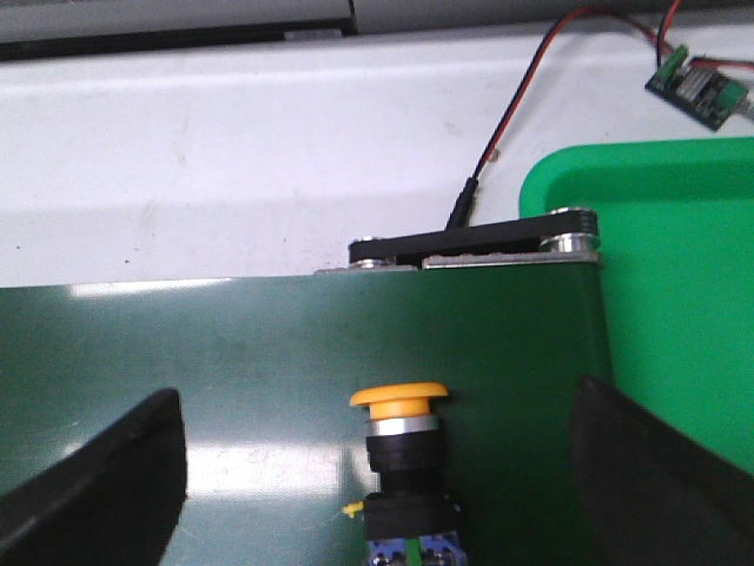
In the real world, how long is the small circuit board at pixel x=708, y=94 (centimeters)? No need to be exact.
5
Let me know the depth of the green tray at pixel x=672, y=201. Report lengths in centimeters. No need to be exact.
33
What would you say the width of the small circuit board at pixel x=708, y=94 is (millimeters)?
31
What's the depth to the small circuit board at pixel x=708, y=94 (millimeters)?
341
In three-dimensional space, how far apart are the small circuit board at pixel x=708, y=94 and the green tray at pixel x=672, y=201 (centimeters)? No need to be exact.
7
